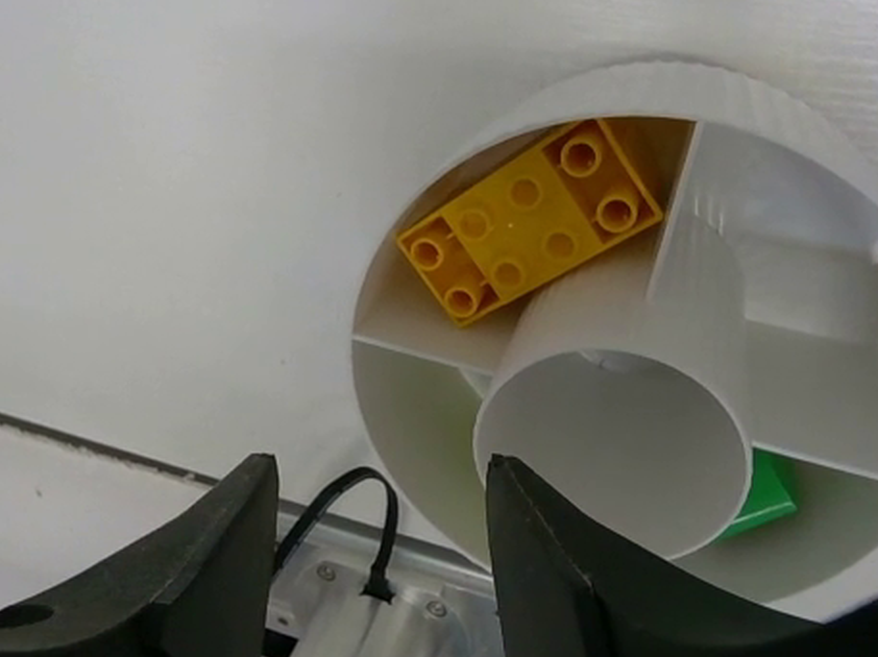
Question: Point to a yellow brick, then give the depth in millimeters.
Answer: (535,218), 192 millimeters

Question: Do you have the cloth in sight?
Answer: no

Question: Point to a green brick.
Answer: (765,492)

